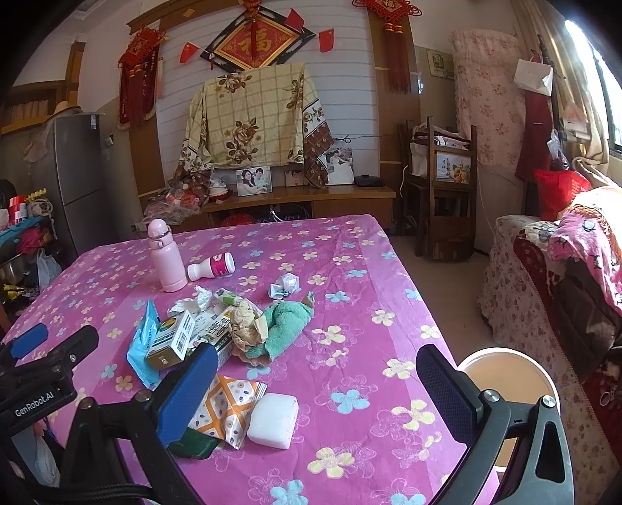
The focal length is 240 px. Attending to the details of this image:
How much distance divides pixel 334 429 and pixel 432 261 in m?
1.423

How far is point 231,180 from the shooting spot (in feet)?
5.199

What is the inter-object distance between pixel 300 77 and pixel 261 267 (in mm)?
1443

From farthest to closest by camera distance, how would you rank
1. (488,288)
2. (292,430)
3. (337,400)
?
(488,288) > (337,400) > (292,430)

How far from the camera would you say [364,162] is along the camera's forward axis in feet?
5.330

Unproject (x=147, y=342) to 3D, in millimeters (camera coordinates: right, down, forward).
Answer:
(-240, 97, 272)

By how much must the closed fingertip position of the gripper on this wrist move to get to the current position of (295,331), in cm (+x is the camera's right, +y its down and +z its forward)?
(-2.8, 4.4, 19.7)

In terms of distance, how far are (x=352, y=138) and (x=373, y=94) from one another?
399 millimetres

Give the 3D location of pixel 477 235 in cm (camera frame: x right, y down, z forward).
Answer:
(113.5, -27.0, 138.0)

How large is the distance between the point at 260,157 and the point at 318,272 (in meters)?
1.344

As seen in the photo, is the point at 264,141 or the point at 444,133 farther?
the point at 264,141

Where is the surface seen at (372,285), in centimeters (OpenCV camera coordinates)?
(11.2, 2.2, 45.8)

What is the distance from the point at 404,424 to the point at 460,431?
0.642ft

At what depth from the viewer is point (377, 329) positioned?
353 millimetres

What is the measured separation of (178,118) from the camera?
135.5 centimetres

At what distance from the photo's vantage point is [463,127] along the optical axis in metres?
1.186

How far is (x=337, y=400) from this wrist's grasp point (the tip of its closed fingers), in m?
0.169

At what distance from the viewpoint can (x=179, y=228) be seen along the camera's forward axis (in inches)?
57.31

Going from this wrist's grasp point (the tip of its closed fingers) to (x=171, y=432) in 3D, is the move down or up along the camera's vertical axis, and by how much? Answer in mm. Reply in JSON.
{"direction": "down", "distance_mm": 18}

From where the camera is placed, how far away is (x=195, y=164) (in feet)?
4.602

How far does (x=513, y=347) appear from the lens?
632 mm

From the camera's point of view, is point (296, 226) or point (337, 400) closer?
point (337, 400)

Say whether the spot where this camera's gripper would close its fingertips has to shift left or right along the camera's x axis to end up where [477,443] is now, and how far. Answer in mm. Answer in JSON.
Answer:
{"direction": "right", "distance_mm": 44}

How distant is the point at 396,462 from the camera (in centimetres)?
17.5

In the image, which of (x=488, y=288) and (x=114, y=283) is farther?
(x=488, y=288)

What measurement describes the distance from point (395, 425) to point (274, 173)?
173.9 centimetres

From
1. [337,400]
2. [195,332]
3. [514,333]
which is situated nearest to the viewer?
[337,400]
